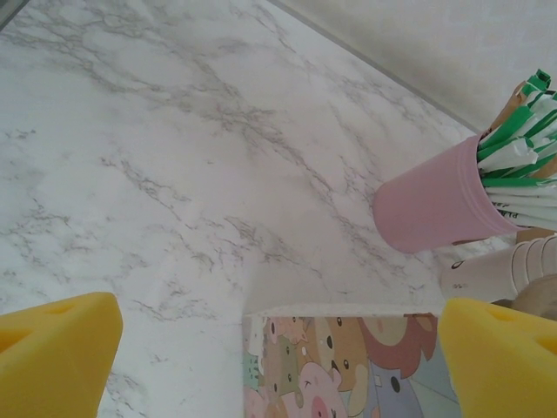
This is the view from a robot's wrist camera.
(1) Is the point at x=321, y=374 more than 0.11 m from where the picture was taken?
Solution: yes
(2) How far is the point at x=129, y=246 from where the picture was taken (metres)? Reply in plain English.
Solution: About 0.331 m.
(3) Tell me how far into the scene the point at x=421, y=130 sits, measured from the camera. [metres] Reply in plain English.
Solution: I'd say 0.541 m.
